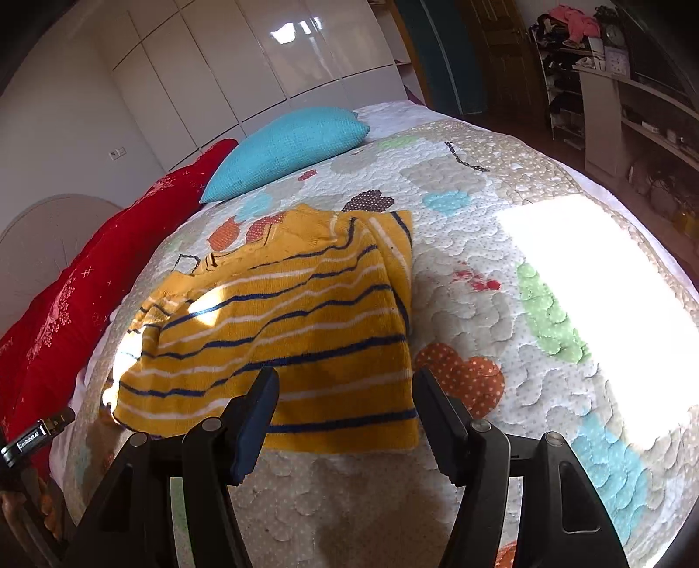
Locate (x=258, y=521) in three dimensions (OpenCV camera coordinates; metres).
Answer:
(-0.055, 0.139, 0.121)

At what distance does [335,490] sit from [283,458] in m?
0.042

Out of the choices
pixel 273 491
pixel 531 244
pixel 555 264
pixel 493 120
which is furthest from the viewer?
pixel 493 120

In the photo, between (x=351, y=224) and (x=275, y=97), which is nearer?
(x=351, y=224)

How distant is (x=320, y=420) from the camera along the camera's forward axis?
13.5 cm

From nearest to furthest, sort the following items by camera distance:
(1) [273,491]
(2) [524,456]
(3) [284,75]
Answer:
(2) [524,456] → (1) [273,491] → (3) [284,75]

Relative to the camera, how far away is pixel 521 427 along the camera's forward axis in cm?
10.9

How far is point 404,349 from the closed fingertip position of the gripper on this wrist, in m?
0.034

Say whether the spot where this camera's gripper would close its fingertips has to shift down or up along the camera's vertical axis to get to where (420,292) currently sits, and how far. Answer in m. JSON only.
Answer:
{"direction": "up", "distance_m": 0.043}

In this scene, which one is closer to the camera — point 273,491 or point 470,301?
point 273,491

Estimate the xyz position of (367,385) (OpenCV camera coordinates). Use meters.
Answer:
(0.011, 0.044, 0.135)

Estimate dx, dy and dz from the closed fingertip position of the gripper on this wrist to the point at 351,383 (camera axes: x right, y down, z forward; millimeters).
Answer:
(2, 8, 9)

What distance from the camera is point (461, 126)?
0.418 meters

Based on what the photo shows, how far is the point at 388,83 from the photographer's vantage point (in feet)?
4.892

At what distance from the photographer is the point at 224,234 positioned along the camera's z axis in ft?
1.554

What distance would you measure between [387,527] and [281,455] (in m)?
0.082

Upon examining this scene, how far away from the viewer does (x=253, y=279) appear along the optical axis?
223 mm

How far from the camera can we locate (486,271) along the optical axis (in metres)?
0.187

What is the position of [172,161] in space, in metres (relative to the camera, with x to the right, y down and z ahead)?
(-1.531, -1.239, 1.781)

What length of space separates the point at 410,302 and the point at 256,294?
0.406 feet

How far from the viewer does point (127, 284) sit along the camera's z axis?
53.9cm

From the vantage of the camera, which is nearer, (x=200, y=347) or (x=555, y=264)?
(x=555, y=264)

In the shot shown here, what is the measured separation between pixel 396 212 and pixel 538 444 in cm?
23.3

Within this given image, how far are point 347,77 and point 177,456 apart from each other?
2172 millimetres

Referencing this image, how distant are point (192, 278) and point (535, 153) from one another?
515 mm

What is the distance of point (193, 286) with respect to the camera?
0.314m

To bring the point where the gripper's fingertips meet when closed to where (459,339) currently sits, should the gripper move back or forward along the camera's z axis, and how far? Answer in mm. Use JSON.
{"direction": "forward", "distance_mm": 32}
